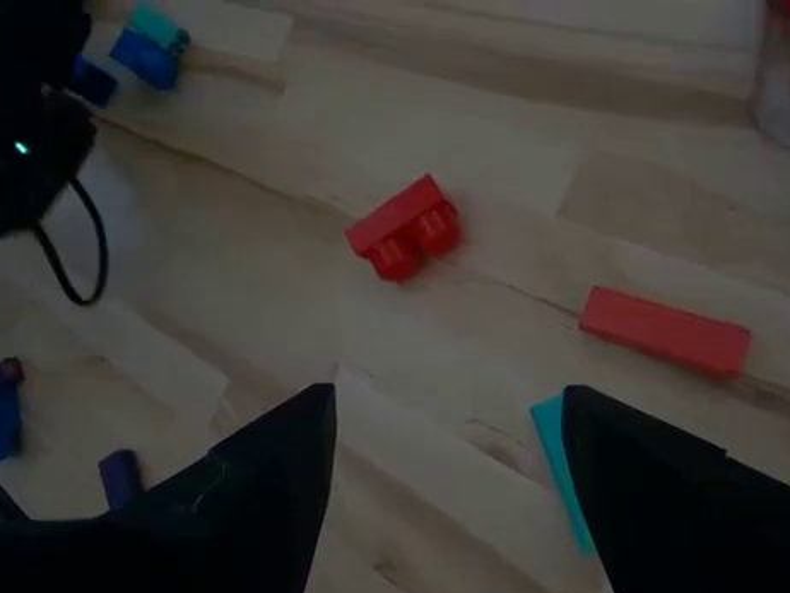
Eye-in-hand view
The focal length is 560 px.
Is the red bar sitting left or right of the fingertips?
Right.

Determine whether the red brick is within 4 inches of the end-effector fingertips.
No.

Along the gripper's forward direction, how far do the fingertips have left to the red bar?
~6.2 inches.

